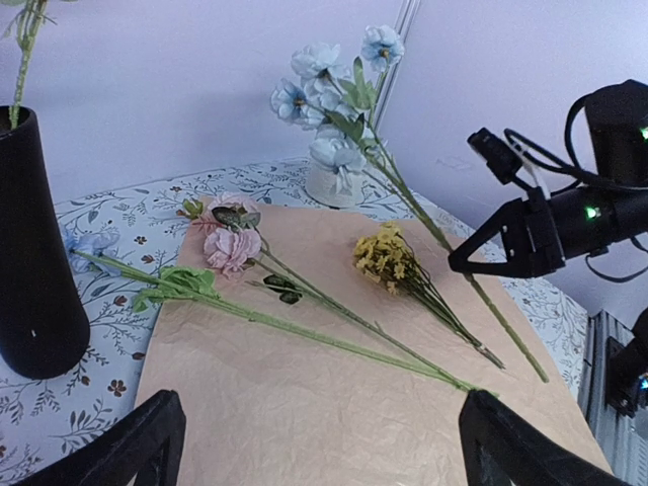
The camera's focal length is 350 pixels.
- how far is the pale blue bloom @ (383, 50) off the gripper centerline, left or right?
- Right: 6.0 cm.
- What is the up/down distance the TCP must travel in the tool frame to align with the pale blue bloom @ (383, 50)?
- Up: 12.5 cm.
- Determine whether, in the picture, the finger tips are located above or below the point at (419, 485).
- Above.
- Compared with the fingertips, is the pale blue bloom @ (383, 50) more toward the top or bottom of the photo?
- Top.
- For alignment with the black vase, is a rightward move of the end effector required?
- No.
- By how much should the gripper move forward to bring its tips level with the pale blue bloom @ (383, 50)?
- 29.3 cm.
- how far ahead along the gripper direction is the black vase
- 8.7 cm.
